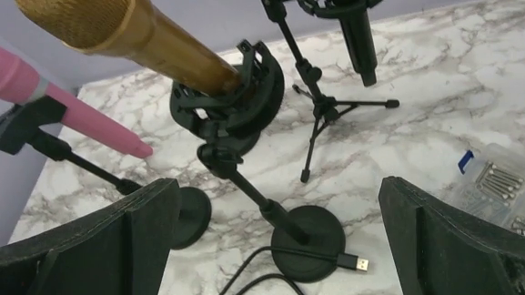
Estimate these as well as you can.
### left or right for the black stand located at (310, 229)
right

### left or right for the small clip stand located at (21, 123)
left

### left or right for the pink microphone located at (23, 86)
left

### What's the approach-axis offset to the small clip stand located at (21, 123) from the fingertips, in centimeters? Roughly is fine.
17

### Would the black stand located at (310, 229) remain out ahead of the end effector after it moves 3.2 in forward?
Yes

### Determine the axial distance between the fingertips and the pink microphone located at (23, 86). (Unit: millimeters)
180

